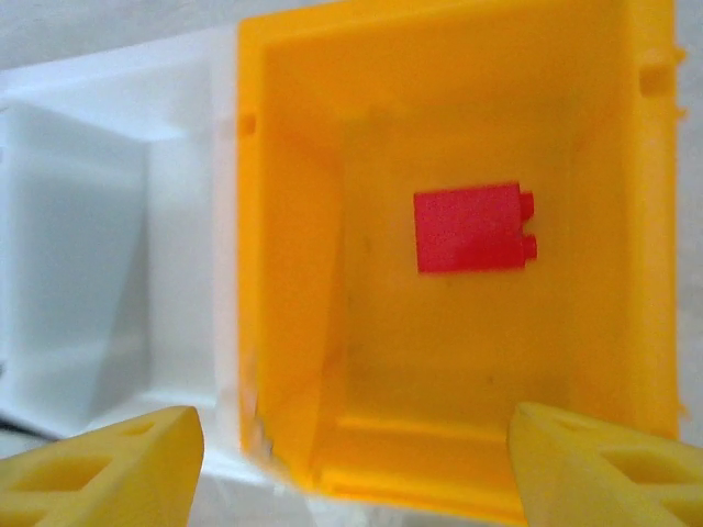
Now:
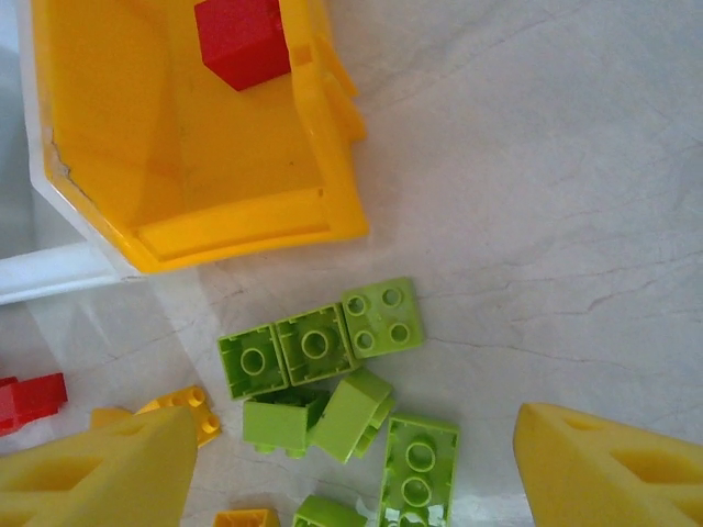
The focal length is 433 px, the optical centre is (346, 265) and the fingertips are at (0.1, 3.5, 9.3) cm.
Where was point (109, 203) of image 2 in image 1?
[298, 455]
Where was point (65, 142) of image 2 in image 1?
[268, 406]
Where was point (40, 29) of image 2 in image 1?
[248, 254]
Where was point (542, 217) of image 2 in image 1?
out of view
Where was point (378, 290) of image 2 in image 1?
out of view
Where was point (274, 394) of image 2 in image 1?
out of view
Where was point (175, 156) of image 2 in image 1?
[341, 337]
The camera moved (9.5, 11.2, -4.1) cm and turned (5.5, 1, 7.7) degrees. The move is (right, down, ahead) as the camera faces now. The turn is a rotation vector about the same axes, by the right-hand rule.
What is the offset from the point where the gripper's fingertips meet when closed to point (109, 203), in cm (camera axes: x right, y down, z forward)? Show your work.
Match in image 1: (298, 455)
Lens distortion: small
With the camera's turn undone = (298, 455) rotated by (-5.5, -1, -7.7) degrees = (318, 513)
Parallax in y = 513 − 203 = 310 px
Pixels from centre = 513 − 265 = 248 px
Depth = (focal length × move down − pixels from centre × move ahead) ÷ parallax = (433 × 11.2 − 248 × (-4.1)) ÷ 310 = (4849.6 − (-1016.8)) ÷ 310 = 5866.4 ÷ 310 = 18.9 cm
Right of the camera ≈ -10.5 cm
Down from the camera ≈ -2.7 cm
Offset = (right, down, depth) − fingertips = (-10.5, -2.7, 18.9) − (0.1, 3.5, 9.3) = (-10.6, -6.2, 9.6) cm
Would the fingertips close on that exact spot? no
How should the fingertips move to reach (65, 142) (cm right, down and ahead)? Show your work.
Match in image 1: (268, 406)
Lens distortion: small
With the camera's turn undone = (268, 406) rotated by (-5.5, -1, -7.7) degrees = (280, 464)
Parallax in y = 464 − 142 = 322 px
Pixels from centre = 464 − 265 = 199 px
Depth = (focal length × move down − pixels from centre × move ahead) ÷ parallax = (433 × 11.2 − 199 × (-4.1)) ÷ 322 = (4849.6 − (-815.9)) ÷ 322 = 5665.5 ÷ 322 = 17.6 cm
Right of the camera ≈ -11.6 cm
Down from the camera ≈ -5.1 cm
Offset = (right, down, depth) − fingertips = (-11.6, -5.1, 17.6) − (0.1, 3.5, 9.3) = (-11.7, -8.6, 8.3) cm
Would the fingertips close on that exact spot? no
